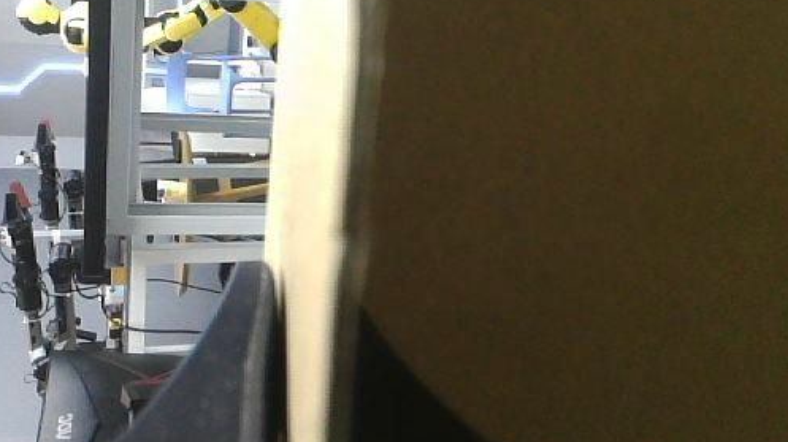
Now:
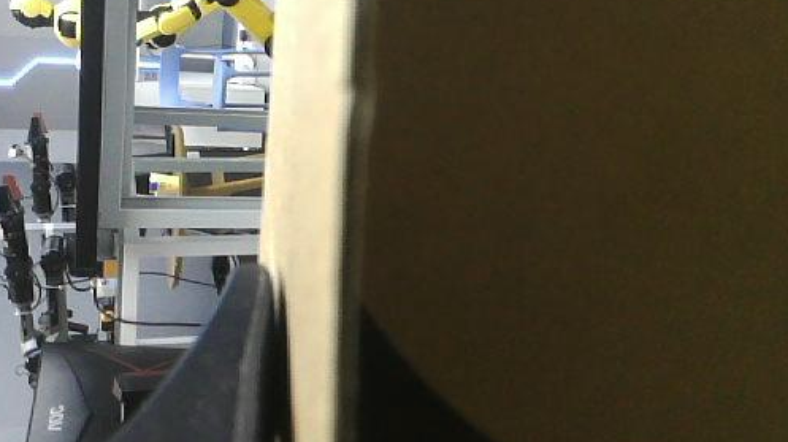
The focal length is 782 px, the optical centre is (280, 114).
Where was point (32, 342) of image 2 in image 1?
[40, 350]
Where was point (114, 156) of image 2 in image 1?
[121, 162]
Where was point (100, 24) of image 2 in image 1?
[107, 31]
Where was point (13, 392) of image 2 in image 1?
[22, 401]
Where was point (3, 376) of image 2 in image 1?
[12, 385]
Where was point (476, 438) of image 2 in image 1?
on the gripper
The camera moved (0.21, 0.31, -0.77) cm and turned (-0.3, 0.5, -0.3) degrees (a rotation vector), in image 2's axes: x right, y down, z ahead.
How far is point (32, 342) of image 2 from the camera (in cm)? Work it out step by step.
Same point in image 1: (40, 350)
Lens distortion: small
With the camera's turn undone = (40, 350) rotated by (0.3, -0.5, 0.3) degrees = (32, 345)
Parallax in y = 345 - 342 = 3 px, too small to triangulate
Estimated depth ≈ 253.0 cm
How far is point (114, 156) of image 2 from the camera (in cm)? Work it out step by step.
Same point in image 1: (121, 162)
Lens distortion: small
With the camera's turn undone = (121, 162) rotated by (0.3, -0.5, 0.3) degrees = (114, 157)
Parallax in y = 157 - 156 = 1 px, too small to triangulate
Estimated depth ≈ 229.7 cm
